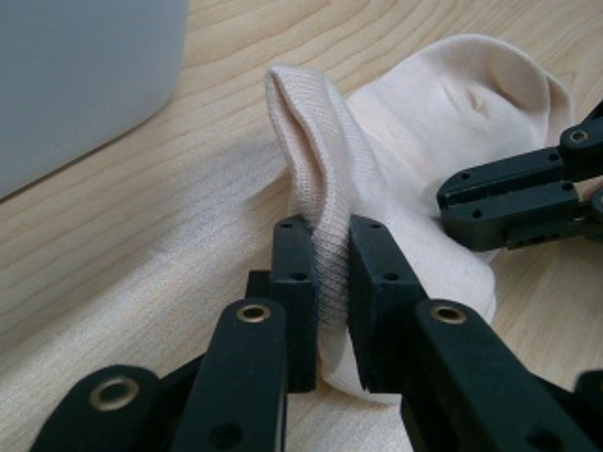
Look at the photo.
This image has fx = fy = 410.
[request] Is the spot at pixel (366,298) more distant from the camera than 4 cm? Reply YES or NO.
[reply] YES
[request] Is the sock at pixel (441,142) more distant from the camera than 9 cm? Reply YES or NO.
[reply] YES
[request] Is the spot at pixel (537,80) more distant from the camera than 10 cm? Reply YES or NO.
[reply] YES
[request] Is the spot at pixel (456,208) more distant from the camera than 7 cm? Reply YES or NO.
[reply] YES
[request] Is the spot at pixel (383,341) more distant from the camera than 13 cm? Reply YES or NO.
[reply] NO
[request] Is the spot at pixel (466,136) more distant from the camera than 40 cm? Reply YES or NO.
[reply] NO
